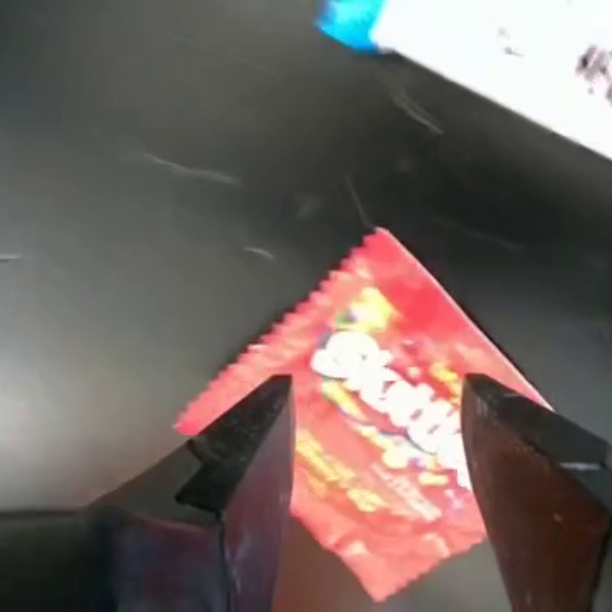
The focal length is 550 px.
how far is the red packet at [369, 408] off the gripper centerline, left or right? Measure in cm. About 0.1 cm to the left.
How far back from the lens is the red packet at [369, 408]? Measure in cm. Its depth is about 14.2 cm.
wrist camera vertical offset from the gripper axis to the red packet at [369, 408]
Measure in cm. Offset is 1.9 cm down.
